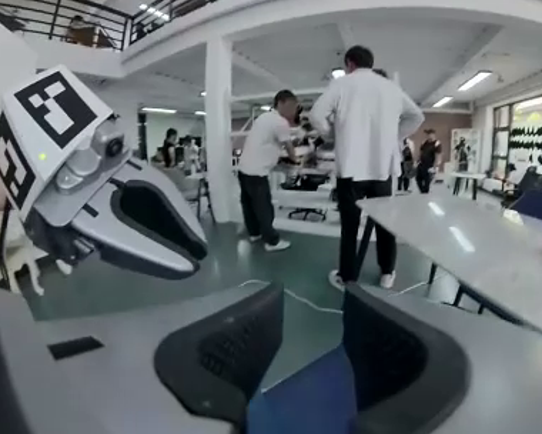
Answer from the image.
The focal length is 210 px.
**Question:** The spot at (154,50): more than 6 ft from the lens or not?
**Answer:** yes

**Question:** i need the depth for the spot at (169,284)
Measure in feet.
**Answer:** approx. 5.7 ft

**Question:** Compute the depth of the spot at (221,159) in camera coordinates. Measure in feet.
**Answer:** approx. 8.9 ft

